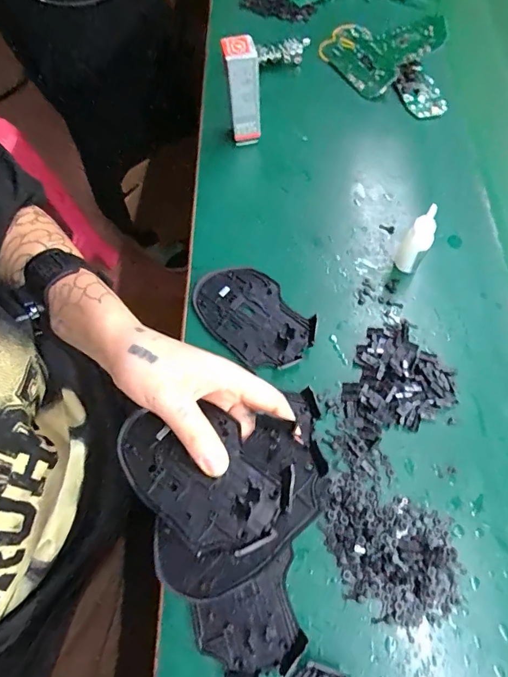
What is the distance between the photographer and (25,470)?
28.7 centimetres

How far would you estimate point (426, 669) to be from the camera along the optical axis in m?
0.27

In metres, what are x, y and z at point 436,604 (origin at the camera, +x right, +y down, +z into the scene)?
(0.123, 0.180, 0.283)

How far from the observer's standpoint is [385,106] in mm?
494

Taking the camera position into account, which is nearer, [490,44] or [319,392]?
[319,392]

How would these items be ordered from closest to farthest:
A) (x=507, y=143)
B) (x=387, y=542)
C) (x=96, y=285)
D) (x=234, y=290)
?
(x=387, y=542) → (x=96, y=285) → (x=234, y=290) → (x=507, y=143)

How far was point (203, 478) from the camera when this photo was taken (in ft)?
0.86

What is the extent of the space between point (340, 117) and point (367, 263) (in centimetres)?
20.2

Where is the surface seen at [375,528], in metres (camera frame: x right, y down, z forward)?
(0.087, 0.136, 0.301)

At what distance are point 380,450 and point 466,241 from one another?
223mm

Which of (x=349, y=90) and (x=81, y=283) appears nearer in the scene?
(x=81, y=283)

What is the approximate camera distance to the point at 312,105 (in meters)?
0.50

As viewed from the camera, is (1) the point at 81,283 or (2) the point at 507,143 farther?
(2) the point at 507,143

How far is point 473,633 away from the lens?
0.919 ft

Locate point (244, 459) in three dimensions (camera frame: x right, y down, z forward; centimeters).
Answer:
(-0.6, 7.7, 27.2)

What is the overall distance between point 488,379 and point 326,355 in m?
0.13

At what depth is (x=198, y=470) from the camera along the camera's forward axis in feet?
0.88

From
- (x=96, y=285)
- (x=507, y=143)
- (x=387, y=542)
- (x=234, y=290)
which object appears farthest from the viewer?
(x=507, y=143)

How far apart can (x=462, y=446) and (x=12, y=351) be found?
12.95 inches

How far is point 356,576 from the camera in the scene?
0.29m

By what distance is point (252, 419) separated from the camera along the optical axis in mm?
293

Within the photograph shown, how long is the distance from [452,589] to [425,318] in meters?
0.21

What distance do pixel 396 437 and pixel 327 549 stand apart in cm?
9.8
